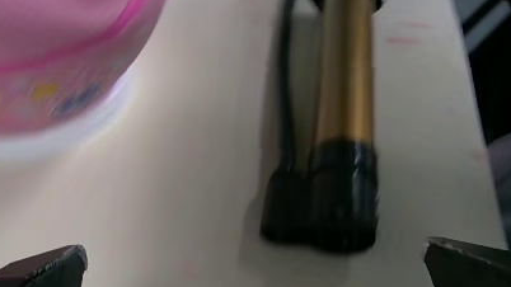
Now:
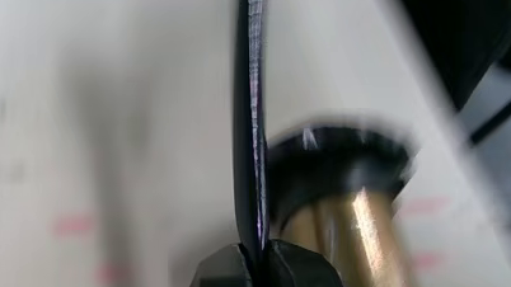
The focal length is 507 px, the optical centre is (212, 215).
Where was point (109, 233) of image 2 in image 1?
[255, 14]
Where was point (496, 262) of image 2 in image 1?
[436, 50]
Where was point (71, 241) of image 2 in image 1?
[238, 14]
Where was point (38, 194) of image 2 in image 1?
out of view
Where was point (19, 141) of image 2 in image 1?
out of view
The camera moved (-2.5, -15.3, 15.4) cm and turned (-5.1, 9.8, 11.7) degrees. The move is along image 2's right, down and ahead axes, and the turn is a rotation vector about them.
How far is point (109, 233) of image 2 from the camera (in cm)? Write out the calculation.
Same point in image 1: (255, 14)
Lens distortion: small
Corrected for the turn = (255, 14) rotated by (5.1, -9.8, -11.7) degrees = (120, -38)
Disparity in y = -38 - 233 = -271 px
Pixels from centre = -38 - 215 = -253 px
Depth = (focal length · move down - pixels from centre · move ahead) / disparity = (507 · (-15.3) - (-253) · 15.4) / (-271) = (-7757.1 - (-3896.2)) / (-271) = -3860.9 / (-271) = 14.2 cm
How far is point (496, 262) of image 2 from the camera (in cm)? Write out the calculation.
Same point in image 1: (436, 50)
Lens distortion: small
Corrected for the turn = (436, 50) rotated by (5.1, -9.8, -11.7) degrees = (304, -24)
Disparity in y = -24 - 262 = -286 px
Pixels from centre = -24 - 215 = -239 px
Depth = (focal length · move down - pixels from centre · move ahead) / disparity = (507 · (-15.3) - (-239) · 15.4) / (-286) = (-7757.1 - (-3680.6)) / (-286) = -4076.5 / (-286) = 14.3 cm
